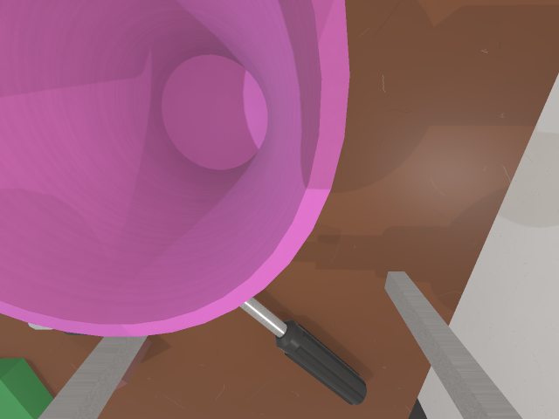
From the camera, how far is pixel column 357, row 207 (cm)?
11.4

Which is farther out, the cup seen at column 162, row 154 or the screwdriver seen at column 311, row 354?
screwdriver

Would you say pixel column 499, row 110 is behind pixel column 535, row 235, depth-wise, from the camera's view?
No.

